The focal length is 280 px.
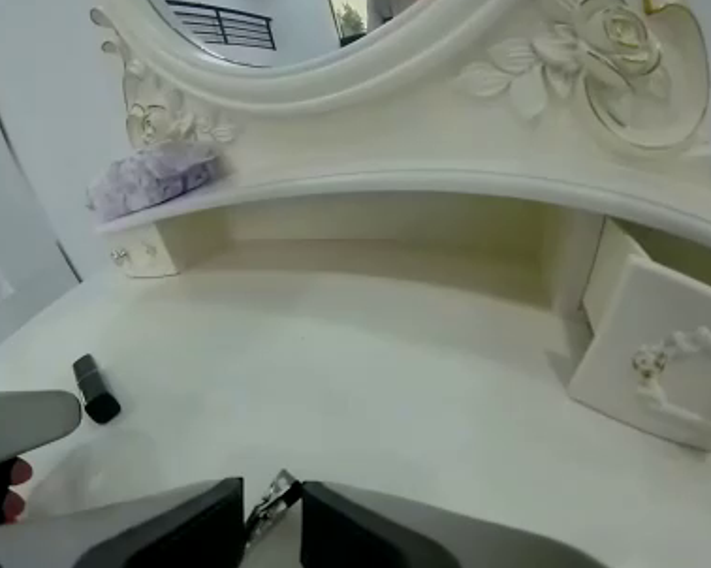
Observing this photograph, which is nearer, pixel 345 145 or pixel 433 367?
pixel 433 367

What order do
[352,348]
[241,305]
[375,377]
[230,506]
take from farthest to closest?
[241,305] > [352,348] > [375,377] > [230,506]

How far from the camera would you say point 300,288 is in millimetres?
244

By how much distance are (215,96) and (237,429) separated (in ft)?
1.115

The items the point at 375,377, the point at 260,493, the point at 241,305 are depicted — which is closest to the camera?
the point at 260,493

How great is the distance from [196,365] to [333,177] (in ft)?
0.516

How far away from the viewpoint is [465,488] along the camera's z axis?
0.097 meters

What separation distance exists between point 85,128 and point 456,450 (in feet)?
2.405

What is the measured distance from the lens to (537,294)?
210 mm

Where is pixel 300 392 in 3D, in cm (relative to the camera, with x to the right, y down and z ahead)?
(-2.9, 5.8, 14.4)

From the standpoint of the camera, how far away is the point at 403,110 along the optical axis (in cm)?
24.8

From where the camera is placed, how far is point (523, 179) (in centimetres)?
14.3

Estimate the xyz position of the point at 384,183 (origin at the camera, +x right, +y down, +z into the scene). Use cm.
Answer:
(1.8, -6.0, 17.4)

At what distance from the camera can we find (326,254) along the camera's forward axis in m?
0.298

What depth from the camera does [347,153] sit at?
282mm

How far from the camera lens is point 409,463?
0.107m

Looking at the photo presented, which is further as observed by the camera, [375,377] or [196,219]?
[196,219]

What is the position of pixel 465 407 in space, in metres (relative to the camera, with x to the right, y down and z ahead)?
(0.056, 0.057, 0.131)

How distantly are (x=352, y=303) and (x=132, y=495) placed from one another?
188 mm

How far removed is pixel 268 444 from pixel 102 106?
57.8 centimetres

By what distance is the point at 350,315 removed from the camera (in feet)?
0.671

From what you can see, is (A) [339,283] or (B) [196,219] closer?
(A) [339,283]

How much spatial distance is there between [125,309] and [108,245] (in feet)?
0.419
